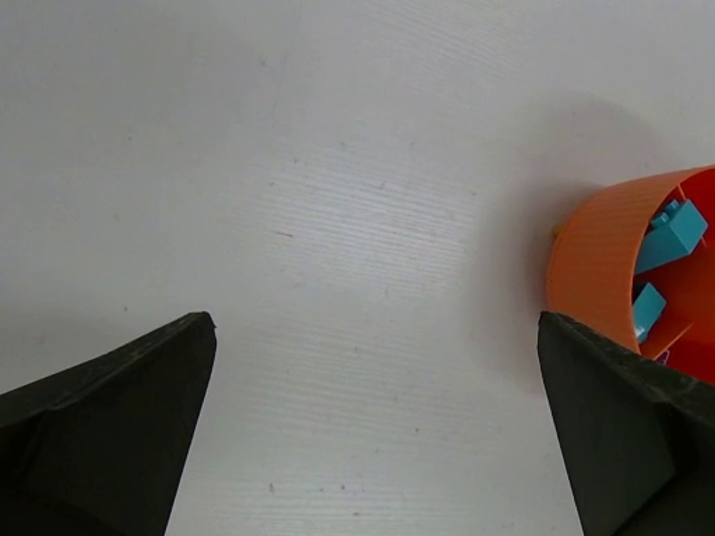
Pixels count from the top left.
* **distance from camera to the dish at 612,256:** 30.1 cm.
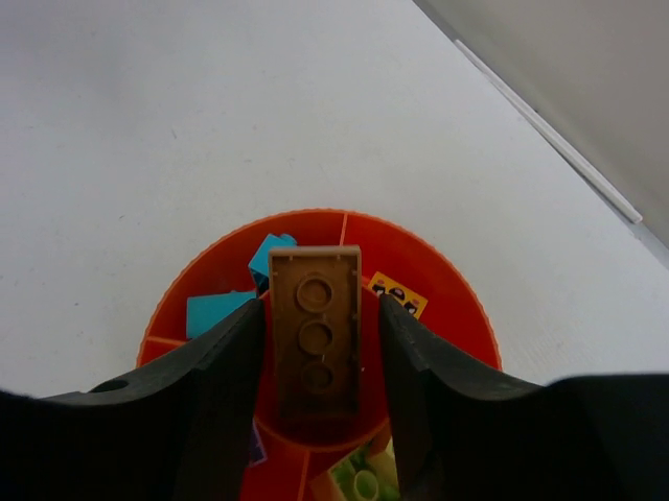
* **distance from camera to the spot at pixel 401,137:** 34.0 cm.
